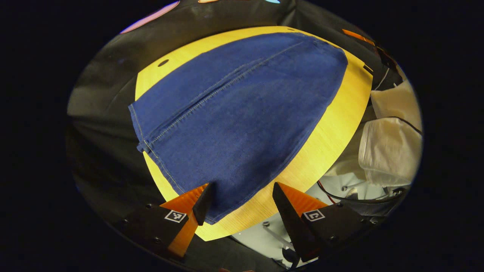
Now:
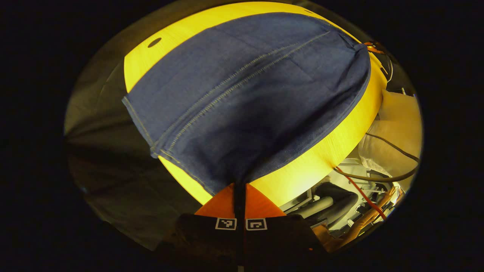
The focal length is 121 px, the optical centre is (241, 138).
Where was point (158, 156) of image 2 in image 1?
[142, 151]
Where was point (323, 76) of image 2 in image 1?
[299, 73]
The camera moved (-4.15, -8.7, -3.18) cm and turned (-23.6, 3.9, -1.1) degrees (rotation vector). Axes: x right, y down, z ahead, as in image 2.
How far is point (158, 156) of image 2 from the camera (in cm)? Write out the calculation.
Match in image 1: (142, 151)
Lens distortion: too large to triangulate
Depth: about 18.5 cm
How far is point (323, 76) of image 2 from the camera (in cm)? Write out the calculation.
Match in image 1: (299, 73)
Lens distortion: too large to triangulate
Depth: about 16.0 cm
